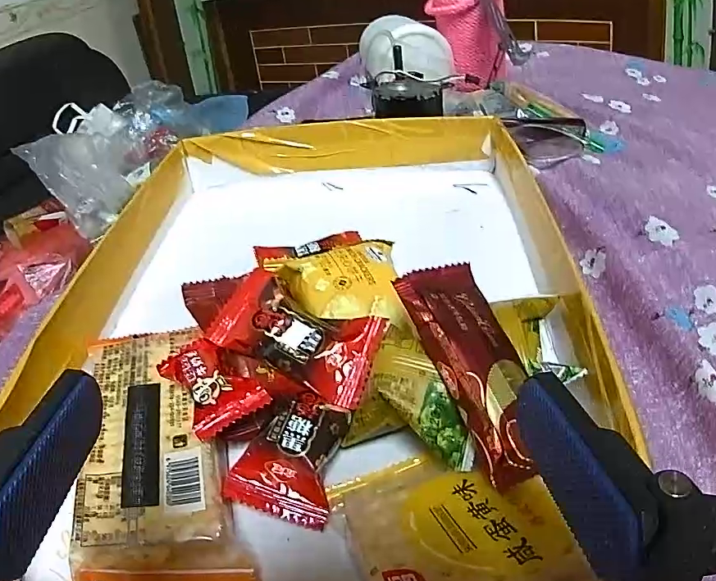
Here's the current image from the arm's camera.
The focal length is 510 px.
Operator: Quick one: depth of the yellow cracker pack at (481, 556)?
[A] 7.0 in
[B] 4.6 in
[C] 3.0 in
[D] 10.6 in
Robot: B
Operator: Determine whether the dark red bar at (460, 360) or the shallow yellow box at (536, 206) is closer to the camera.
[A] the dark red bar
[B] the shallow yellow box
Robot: A
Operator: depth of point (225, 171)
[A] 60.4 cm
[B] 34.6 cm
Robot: B
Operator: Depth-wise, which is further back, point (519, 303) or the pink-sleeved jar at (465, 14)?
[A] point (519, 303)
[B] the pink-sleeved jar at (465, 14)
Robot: B
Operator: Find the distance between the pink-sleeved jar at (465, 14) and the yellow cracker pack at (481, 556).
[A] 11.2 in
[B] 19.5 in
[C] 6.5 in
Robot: B
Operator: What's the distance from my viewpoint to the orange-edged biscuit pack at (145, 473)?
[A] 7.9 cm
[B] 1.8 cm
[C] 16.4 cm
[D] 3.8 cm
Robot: C
